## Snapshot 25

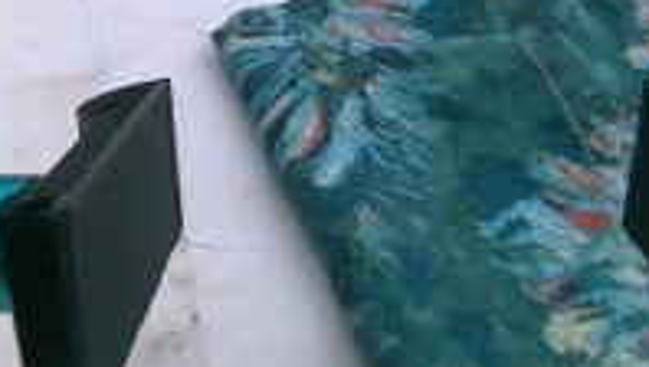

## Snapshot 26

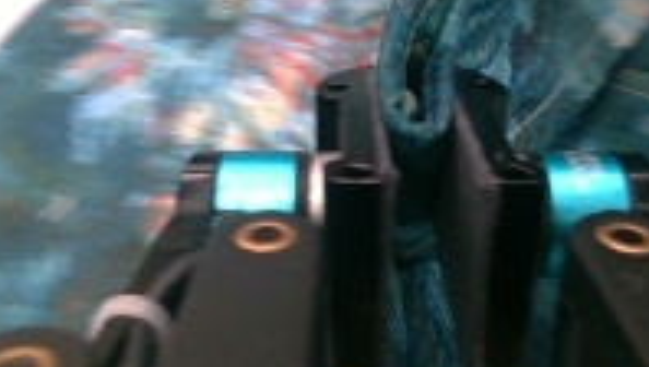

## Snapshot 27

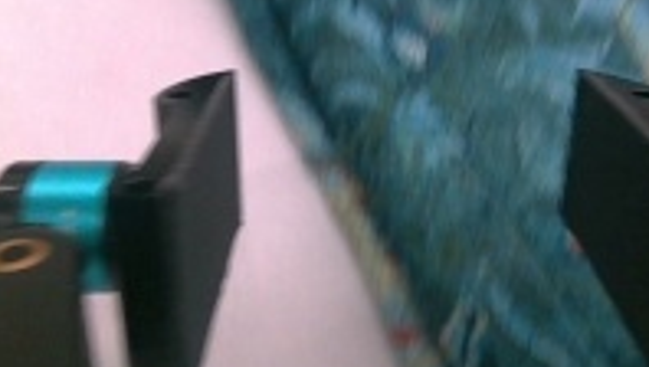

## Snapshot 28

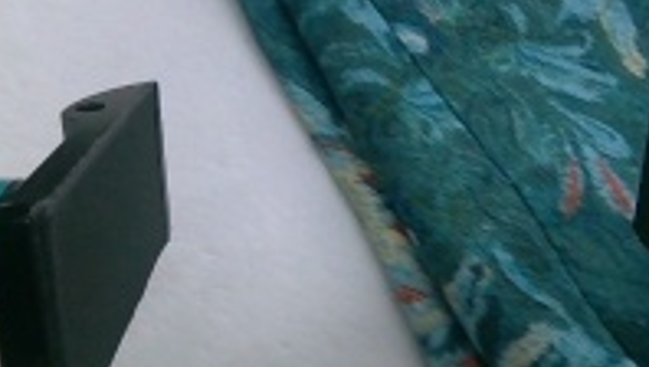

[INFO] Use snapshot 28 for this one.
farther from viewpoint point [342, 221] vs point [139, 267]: Point [342, 221]
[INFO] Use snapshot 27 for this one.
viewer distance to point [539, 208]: 13 cm
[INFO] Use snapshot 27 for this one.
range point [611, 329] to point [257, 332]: 6 cm
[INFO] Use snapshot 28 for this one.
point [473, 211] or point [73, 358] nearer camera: Point [73, 358]
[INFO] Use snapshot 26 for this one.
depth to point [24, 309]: 19 cm
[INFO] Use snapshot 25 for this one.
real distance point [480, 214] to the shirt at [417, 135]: 3 cm
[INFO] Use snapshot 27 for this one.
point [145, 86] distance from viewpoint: 16 cm
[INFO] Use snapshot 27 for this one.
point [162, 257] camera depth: 7 cm
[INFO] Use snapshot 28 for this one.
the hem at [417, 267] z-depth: 14 cm
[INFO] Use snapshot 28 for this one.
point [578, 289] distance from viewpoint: 13 cm
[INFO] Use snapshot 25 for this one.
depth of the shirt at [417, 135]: 21 cm
